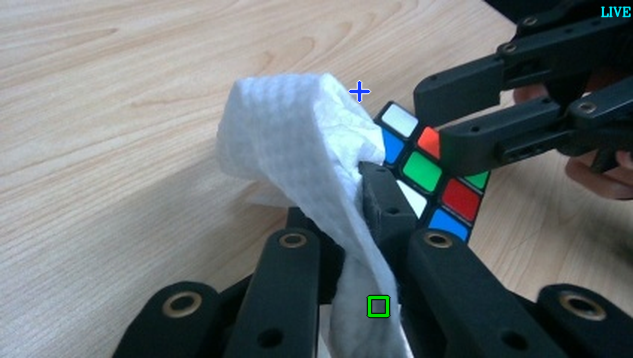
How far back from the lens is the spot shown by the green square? 0.069 m.
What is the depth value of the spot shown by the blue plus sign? 0.229 m.
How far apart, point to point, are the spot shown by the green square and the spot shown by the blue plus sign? 0.184 m.
